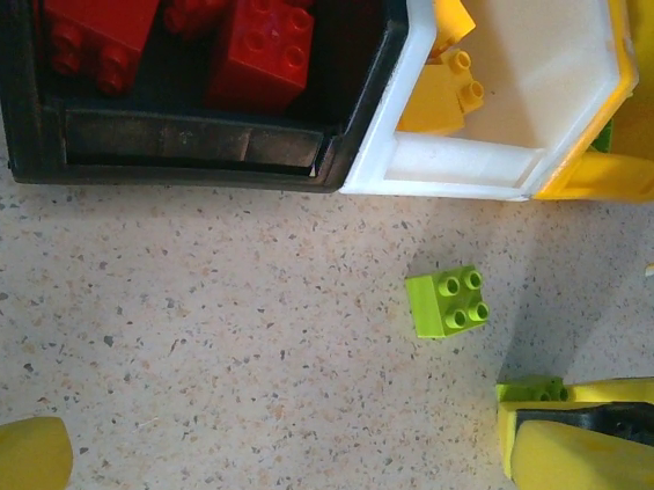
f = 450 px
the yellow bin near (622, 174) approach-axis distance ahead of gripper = 19.6 centimetres
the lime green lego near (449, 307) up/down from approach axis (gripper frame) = 4.1 centimetres down
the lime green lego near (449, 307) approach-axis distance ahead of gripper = 12.4 centimetres
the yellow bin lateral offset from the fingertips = 19.4 centimetres to the right
